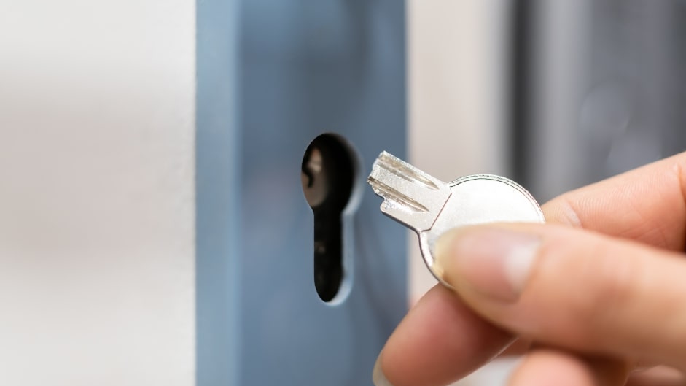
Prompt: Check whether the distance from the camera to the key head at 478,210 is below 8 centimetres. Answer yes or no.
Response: No

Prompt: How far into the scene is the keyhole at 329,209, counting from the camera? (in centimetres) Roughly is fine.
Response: 19 centimetres

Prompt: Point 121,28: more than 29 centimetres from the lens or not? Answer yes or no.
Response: No

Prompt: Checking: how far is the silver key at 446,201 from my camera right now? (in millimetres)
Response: 167 millimetres

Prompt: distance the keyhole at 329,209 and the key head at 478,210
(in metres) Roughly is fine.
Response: 0.04 metres

